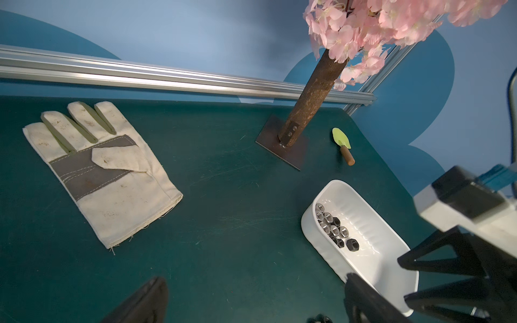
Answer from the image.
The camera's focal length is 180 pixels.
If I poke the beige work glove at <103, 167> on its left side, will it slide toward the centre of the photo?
yes
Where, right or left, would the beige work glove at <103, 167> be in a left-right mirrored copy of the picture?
right
